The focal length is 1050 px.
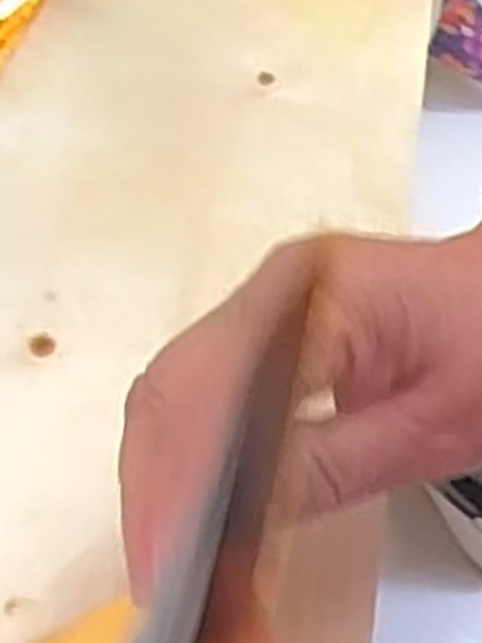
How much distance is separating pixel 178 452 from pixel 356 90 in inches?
8.98

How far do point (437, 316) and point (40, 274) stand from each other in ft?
0.57

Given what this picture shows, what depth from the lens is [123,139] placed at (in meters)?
0.39

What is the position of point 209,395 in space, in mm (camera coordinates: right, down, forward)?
(-7, 16, 229)

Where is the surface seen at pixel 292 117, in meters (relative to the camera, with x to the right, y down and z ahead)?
(0.020, -0.076, 0.403)

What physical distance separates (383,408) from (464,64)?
817mm

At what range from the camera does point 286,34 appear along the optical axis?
1.408ft

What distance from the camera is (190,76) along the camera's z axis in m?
0.41

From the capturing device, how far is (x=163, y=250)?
368mm

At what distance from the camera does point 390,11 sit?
44.8 centimetres

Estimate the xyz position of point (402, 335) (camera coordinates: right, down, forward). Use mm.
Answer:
(35, 3, 226)

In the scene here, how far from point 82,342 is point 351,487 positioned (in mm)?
147

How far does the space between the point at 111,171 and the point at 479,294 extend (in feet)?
0.61

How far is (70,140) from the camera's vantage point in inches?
15.41

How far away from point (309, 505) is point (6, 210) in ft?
0.64

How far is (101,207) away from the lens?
1.231ft

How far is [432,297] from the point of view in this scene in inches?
9.02

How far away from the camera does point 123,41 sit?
0.42 m
